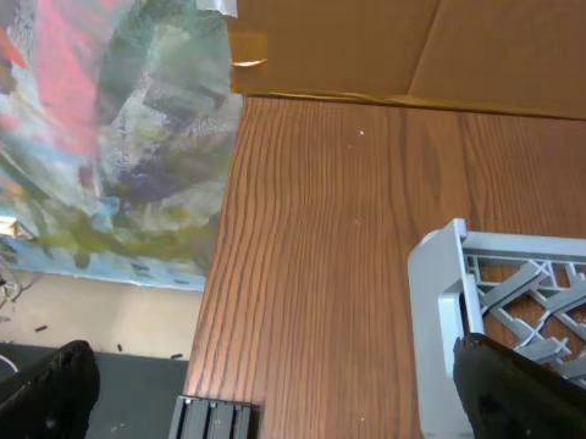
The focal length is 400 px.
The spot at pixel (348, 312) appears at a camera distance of 0.361m.
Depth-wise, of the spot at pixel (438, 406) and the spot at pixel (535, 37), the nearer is the spot at pixel (438, 406).
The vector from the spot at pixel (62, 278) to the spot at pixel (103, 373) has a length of 0.352m.
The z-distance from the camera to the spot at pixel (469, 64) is 0.438m.
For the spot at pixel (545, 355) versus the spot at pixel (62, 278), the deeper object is the spot at pixel (62, 278).
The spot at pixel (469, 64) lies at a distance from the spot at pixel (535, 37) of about 0.062m.
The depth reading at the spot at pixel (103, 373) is 1.068m.
